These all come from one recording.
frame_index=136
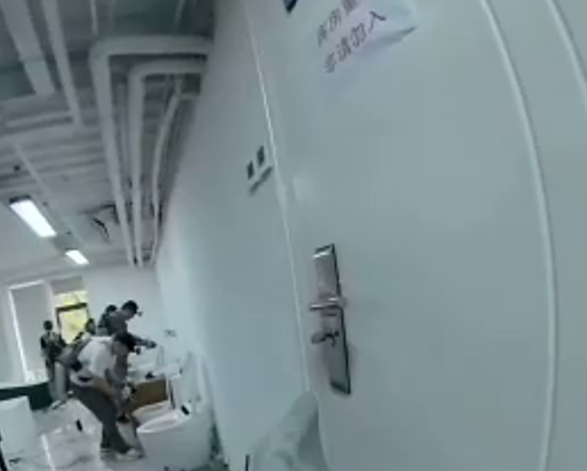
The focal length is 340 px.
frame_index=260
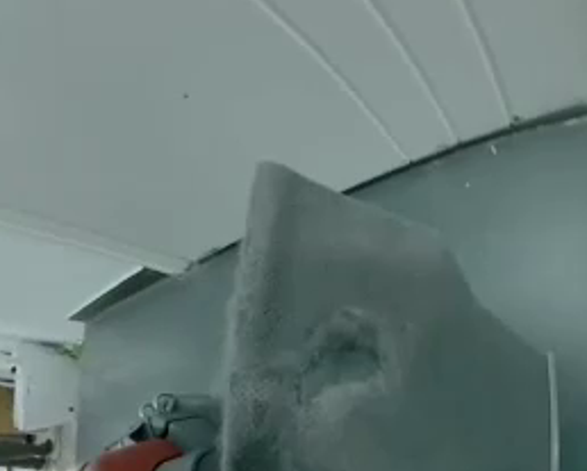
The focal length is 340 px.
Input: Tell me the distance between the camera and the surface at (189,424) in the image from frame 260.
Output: 0.23 m
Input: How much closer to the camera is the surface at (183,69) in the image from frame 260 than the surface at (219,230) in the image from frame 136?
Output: 1.28 m
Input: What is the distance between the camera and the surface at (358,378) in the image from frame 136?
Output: 0.69 m
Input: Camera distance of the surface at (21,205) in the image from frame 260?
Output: 0.58 m
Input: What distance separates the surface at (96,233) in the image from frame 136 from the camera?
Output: 3.71 m
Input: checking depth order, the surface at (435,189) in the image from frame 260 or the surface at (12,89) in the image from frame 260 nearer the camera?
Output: the surface at (12,89) in the image from frame 260
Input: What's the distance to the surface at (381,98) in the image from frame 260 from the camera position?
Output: 0.46 m
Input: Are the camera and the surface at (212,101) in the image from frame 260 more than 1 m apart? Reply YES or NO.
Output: NO
